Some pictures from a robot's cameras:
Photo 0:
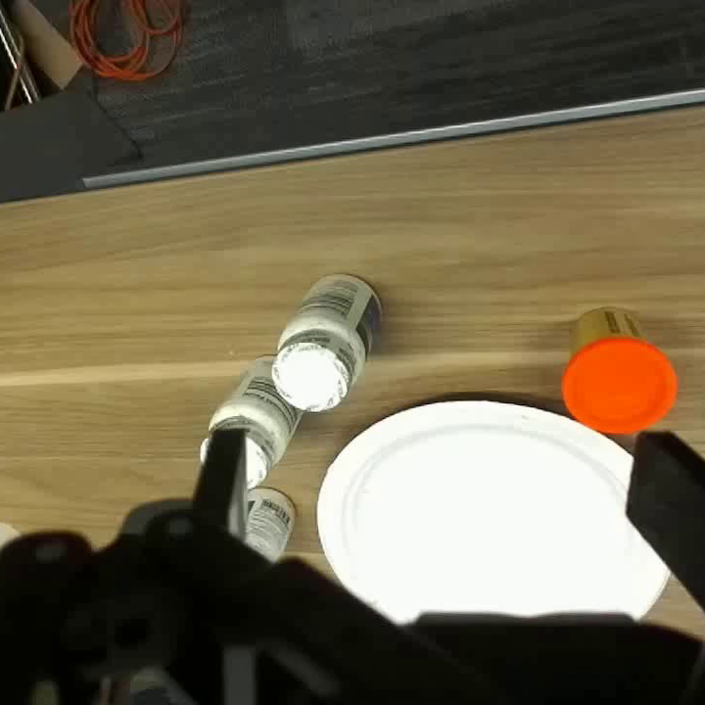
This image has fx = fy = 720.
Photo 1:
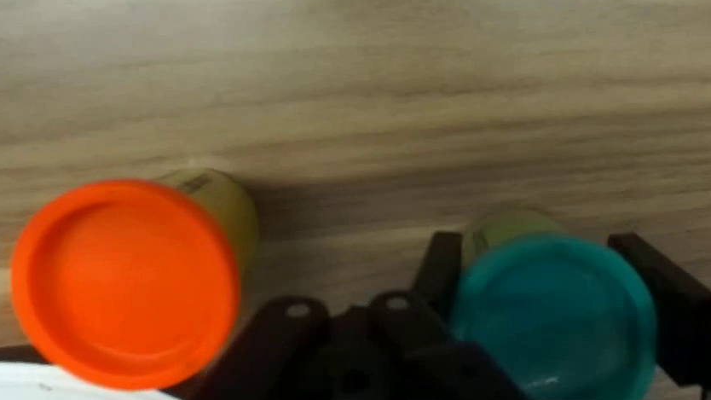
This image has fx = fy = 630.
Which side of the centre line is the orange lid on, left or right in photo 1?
left
